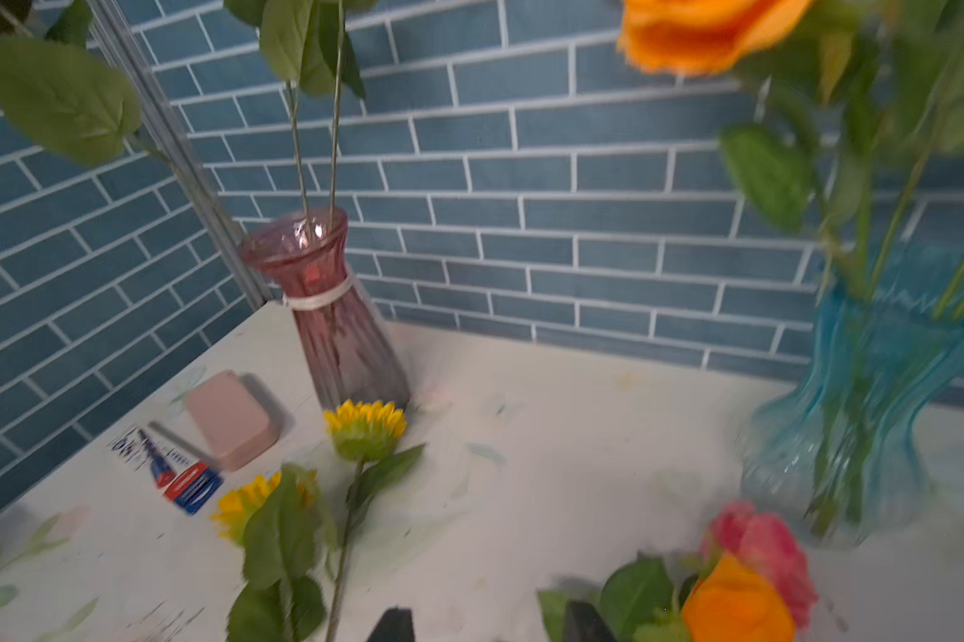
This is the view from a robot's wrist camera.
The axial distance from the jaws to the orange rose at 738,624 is 9 cm.
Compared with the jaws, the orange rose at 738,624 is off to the right.
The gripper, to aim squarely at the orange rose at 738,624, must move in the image down.
